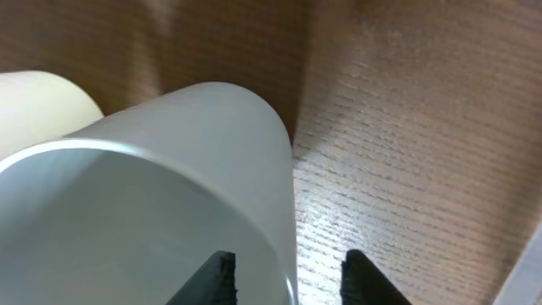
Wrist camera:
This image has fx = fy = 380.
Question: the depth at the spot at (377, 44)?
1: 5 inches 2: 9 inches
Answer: 1

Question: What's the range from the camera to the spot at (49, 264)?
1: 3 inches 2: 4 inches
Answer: 2

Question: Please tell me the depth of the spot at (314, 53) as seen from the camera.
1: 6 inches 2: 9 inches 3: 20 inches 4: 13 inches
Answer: 1

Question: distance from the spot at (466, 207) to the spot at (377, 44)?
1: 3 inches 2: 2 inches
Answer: 1

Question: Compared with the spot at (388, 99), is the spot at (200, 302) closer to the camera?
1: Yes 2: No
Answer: 1

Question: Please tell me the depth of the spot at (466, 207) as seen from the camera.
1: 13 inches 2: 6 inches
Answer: 2

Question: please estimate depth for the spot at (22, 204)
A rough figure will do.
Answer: 4 inches

